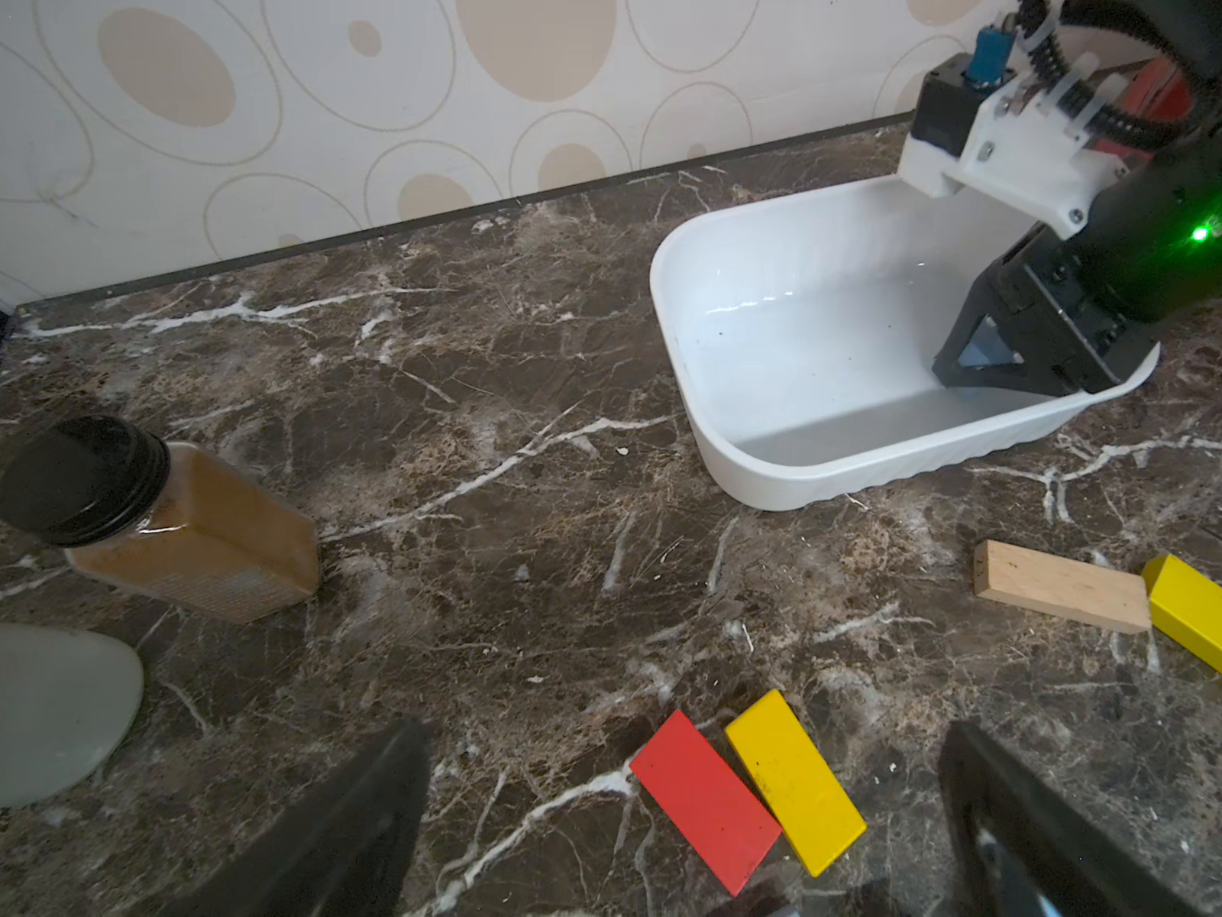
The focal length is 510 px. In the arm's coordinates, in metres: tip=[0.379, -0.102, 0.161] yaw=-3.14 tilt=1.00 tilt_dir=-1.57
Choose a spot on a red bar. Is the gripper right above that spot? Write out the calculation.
Red bar: at (706, 800)
Going straight down, the gripper lands at: (685, 765)
Error right in the image: about 0.008 m
Error up in the image: about -0.011 m
Image right, in the arm's axes = (cos(yaw), sin(yaw)) = (cos(-3.14), sin(-3.14)) = (-1.000, -0.002)
Image up, in the arm's axes = (-sin(yaw), cos(yaw)) = (0.002, -1.000)
Move = error right * image right + error up * image up = 0.008 * (-1.000, -0.002) + (-0.011) * (0.002, -1.000) = (-0.008, 0.011) m
New position = tip + move = (0.379, -0.102) + (-0.008, 0.011) = (0.371, -0.091) m
Length of the move = sqrt((-0.008)^2 + 0.011^2) = 0.014 m
Lined up (within 0.02 m)? 0.014 < 0.02, so yes
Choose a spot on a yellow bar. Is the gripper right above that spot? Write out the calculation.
Yellow bar: at (794, 781)
Going straight down, the gripper lands at: (685, 765)
Error right in the image: about 0.045 m
Error up in the image: about -0.005 m
Image right, in the arm's axes = (cos(yaw), sin(yaw)) = (cos(-3.14), sin(-3.14)) = (-1.000, -0.002)
Image up, in the arm's axes = (-sin(yaw), cos(yaw)) = (0.002, -1.000)
Move = error right * image right + error up * image up = 0.045 * (-1.000, -0.002) + (-0.005) * (0.002, -1.000) = (-0.045, 0.005) m
New position = tip + move = (0.379, -0.102) + (-0.045, 0.005) = (0.334, -0.097) m
Length of the move = sqrt((-0.045)^2 + 0.005^2) = 0.045 m
Lined up (within 0.02 m)? 0.045 >= 0.02, so no
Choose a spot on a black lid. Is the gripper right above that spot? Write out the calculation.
Black lid: at (79, 481)
Going straight down, the gripper lands at: (685, 765)
Error right in the image: about -0.204 m
Error up in the image: about 0.076 m
Image right, in the arm's axes = (cos(yaw), sin(yaw)) = (cos(-3.14), sin(-3.14)) = (-1.000, -0.002)
Image up, in the arm's axes = (-sin(yaw), cos(yaw)) = (0.002, -1.000)
Move = error right * image right + error up * image up = -0.204 * (-1.000, -0.002) + 0.076 * (0.002, -1.000) = (0.204, -0.076) m
New position = tip + move = (0.379, -0.102) + (0.204, -0.076) = (0.583, -0.178) m
Length of the move = sqrt(0.204^2 + (-0.076)^2) = 0.218 m
Lined up (within 0.02 m)? 0.218 >= 0.02, so no
